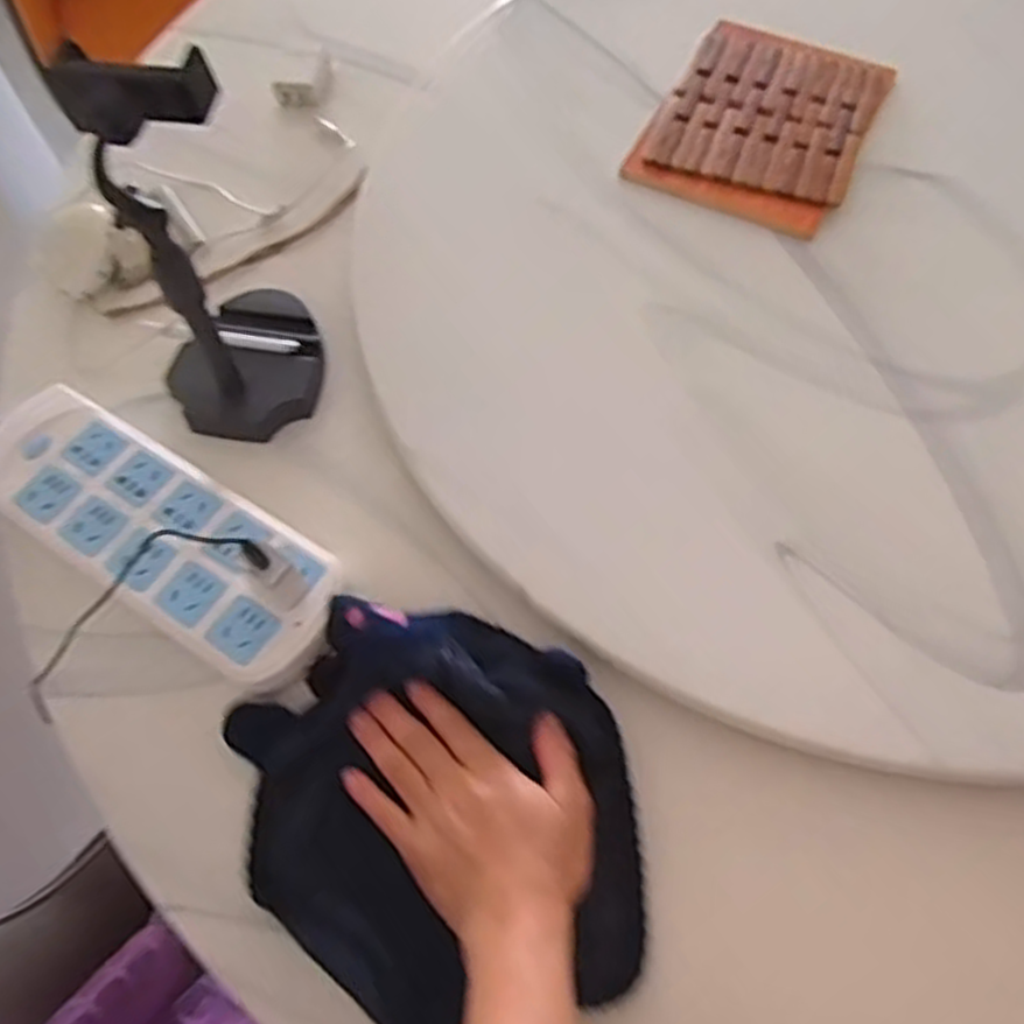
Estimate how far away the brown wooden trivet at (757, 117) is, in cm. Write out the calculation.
Edge pixels: (653, 114), (850, 181)
Physical size: about 16.2 cm
Size in pixels = sqrt((850 - 653)^2 + (181 - 114)^2) = 208 px
Focal length: about 890 px
Depth = focal length * physical size / size in pixels = 890 * 16.2 / 208 = 69.3 cm
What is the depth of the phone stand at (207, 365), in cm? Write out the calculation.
Edge pixels: (116, 62), (268, 441)
Physical size: about 24.4 cm
Size in pixels = sqrt((268 - 116)^2 + (441 - 62)^2) = 408 px
Depth = focal length * physical size / size in pixels = 890 * 24.4 / 408 = 53.2 cm
